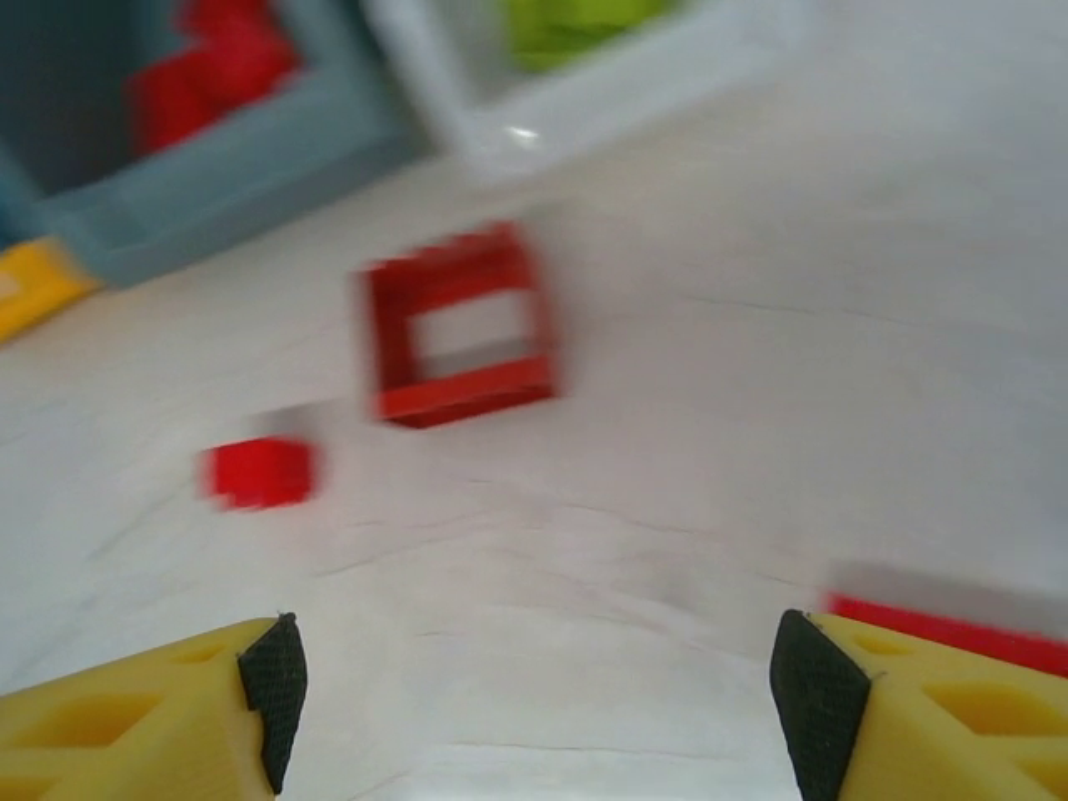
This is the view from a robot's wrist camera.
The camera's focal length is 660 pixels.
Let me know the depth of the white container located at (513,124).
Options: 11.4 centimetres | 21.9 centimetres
21.9 centimetres

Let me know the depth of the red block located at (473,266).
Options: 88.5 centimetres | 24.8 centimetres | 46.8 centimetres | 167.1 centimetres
24.8 centimetres

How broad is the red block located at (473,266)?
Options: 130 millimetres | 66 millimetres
66 millimetres

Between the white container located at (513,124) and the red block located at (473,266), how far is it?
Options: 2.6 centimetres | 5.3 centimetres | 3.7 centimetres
5.3 centimetres

